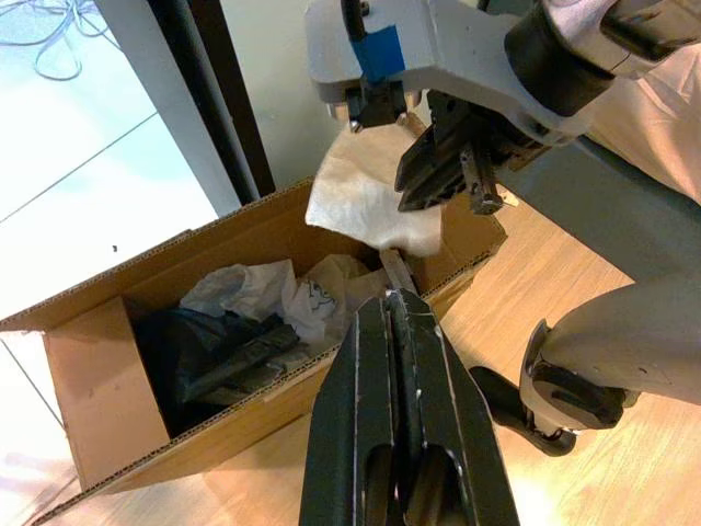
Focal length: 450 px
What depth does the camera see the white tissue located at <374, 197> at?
31.8 cm

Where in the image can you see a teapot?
no teapot in view

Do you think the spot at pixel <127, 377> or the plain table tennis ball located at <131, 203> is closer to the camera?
not found

